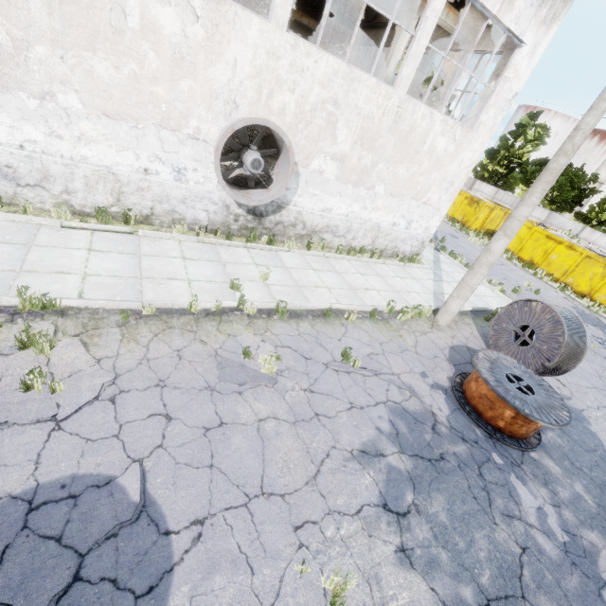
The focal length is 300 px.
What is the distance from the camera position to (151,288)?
21.3 feet

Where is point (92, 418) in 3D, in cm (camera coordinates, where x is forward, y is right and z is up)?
(400, -278, -152)

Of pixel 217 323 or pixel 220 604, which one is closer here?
pixel 220 604

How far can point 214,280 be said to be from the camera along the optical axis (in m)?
7.50

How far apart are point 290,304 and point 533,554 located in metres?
6.06

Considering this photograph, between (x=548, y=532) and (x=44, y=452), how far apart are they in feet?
24.2

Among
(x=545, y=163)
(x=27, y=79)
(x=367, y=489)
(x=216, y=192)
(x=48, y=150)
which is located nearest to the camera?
(x=367, y=489)

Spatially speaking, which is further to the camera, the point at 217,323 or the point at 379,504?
the point at 217,323

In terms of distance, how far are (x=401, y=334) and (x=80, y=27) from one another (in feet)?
32.0

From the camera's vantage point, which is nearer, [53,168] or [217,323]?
[217,323]

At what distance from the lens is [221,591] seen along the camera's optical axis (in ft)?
10.1

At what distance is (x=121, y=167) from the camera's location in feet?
24.7

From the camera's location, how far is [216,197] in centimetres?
891

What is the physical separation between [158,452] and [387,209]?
1091 centimetres

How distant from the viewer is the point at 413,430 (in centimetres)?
570

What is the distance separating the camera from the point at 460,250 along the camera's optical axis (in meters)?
19.4

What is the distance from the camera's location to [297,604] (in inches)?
125

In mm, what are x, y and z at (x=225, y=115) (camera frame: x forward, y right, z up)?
(7730, -1969, 4795)

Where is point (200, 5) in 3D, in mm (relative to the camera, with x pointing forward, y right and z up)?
(6340, -2150, 6231)

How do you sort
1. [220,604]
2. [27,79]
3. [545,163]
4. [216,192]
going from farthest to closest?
[545,163] > [216,192] > [27,79] > [220,604]

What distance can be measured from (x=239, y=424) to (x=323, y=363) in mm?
2317

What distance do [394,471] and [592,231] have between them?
31345 millimetres

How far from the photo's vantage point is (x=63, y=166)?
7.09 meters
